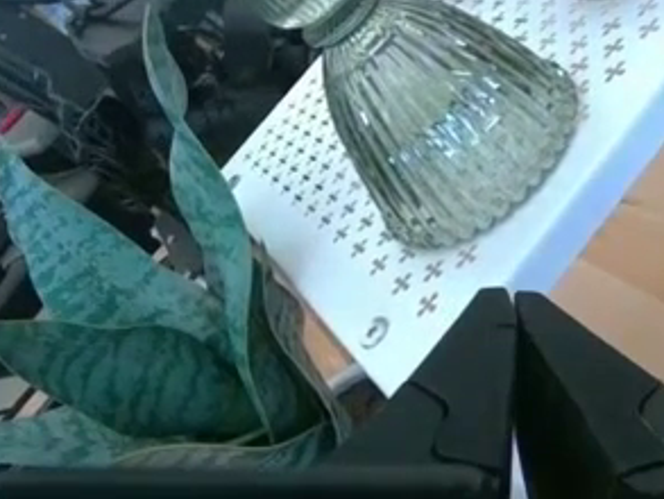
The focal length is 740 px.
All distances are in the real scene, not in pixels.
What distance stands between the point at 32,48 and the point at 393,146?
494 mm

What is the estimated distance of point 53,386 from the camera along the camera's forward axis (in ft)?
0.773

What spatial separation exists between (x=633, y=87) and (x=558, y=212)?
40 mm

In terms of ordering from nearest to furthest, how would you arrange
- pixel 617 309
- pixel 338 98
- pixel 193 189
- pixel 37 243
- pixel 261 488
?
1. pixel 261 488
2. pixel 338 98
3. pixel 193 189
4. pixel 37 243
5. pixel 617 309

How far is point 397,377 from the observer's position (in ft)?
0.604

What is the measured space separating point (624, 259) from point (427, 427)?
317mm

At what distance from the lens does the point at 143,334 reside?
254 millimetres

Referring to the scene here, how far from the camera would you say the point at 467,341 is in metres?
0.084

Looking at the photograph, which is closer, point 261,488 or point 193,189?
point 261,488

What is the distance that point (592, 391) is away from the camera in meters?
0.069

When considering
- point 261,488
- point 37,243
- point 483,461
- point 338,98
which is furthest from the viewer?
point 37,243

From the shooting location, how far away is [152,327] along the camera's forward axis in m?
0.258

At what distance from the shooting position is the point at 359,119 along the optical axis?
0.197 metres

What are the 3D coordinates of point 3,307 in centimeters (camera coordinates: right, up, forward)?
(-40.9, -7.0, 100.8)

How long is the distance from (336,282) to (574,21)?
110 mm

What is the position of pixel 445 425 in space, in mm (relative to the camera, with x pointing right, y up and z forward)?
(10, -15, 65)

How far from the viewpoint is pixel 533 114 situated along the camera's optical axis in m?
0.187

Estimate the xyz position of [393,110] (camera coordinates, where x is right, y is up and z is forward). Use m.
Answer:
(0.016, 0.036, 0.190)

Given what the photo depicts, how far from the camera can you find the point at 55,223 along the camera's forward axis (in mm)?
281

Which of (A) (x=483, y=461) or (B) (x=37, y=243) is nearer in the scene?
(A) (x=483, y=461)

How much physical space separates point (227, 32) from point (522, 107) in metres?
0.390
